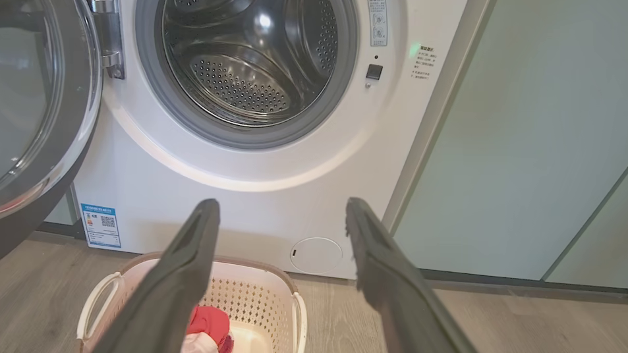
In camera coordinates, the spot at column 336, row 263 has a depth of 71.4 centimetres.
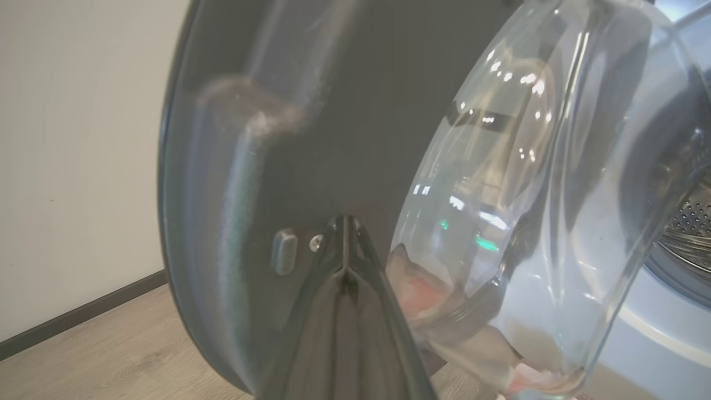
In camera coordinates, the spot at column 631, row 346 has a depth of 38.9 centimetres.
